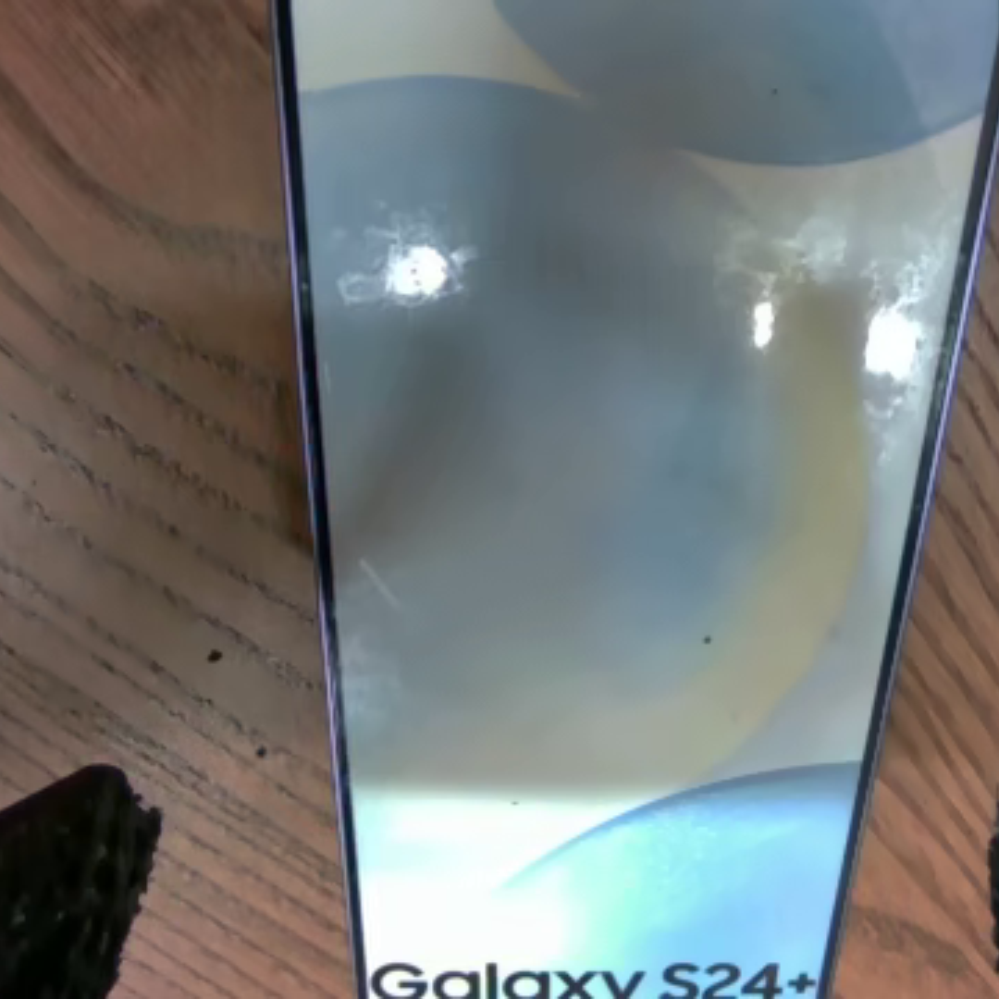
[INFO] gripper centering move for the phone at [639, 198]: Right by 7 millimetres and up by 59 millimetres
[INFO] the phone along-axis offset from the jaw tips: 33 millimetres
